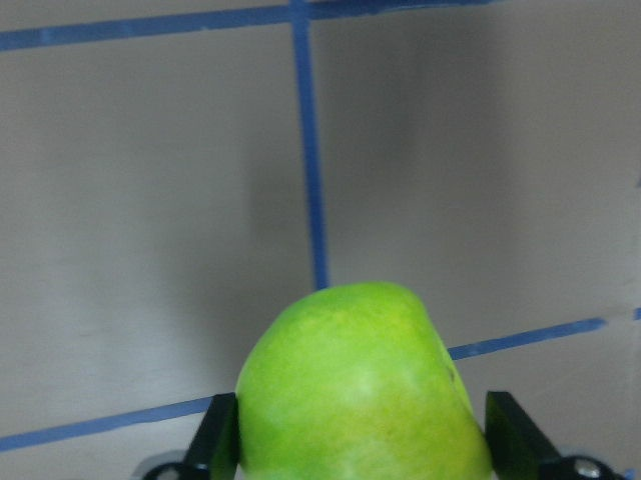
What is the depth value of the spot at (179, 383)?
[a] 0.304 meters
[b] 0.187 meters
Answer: a
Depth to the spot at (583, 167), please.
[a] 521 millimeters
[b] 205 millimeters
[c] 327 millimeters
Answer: c
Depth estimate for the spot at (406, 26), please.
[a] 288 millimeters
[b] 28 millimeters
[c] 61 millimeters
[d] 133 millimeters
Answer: a
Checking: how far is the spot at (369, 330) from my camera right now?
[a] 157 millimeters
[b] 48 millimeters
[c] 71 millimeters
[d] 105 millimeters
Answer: a
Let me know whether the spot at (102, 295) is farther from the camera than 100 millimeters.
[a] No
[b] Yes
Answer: b
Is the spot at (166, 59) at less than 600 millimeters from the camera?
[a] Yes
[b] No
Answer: a
